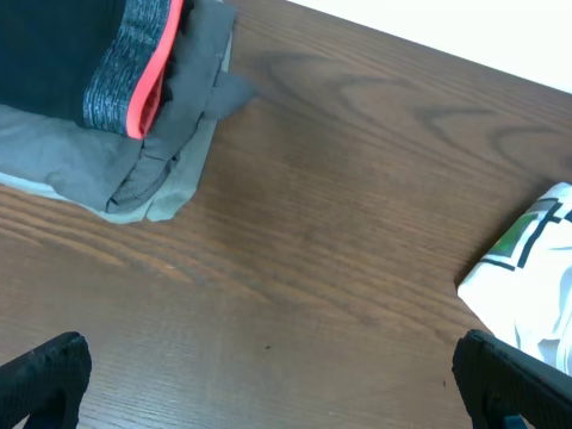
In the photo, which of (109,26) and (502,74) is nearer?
(109,26)

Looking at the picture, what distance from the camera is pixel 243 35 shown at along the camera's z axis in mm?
442

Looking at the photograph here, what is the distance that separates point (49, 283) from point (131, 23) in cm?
23.2

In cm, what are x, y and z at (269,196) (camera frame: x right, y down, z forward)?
(-1.7, -1.9, 39.3)

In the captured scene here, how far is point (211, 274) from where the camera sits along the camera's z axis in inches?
14.17

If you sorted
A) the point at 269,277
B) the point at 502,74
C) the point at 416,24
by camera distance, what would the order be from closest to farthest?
the point at 269,277
the point at 416,24
the point at 502,74

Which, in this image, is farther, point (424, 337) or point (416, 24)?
point (416, 24)

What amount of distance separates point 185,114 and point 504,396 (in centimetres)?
34.2

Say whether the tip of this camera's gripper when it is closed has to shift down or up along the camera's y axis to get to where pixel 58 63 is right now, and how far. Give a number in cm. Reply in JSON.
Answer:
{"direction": "up", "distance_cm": 14.9}

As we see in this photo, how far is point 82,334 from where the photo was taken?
1.063 ft

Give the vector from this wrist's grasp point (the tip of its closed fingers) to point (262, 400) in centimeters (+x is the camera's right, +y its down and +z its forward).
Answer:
(-1.7, 13.0, 24.3)

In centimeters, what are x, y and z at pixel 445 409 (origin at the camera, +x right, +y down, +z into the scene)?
(15.0, 18.5, 36.8)

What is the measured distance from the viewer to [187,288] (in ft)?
1.15

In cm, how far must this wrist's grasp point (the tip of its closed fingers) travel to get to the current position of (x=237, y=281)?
27.2

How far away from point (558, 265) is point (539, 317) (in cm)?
5.4

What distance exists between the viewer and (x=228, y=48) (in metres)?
0.42

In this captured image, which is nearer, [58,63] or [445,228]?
[58,63]

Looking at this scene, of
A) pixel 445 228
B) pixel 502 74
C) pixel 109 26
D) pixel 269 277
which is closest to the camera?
pixel 109 26

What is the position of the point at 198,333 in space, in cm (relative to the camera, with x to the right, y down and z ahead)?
(-7.9, 10.6, 34.3)

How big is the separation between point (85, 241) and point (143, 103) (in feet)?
0.46

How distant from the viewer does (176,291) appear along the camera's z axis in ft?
1.15

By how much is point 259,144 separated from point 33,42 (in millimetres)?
211

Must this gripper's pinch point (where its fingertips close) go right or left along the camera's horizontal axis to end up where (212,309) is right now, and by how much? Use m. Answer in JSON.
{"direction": "left", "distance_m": 0.063}

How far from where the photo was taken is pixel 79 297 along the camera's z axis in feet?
1.09

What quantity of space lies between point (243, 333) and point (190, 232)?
106 mm

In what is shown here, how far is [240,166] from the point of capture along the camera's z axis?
396 millimetres

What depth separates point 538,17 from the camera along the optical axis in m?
0.43
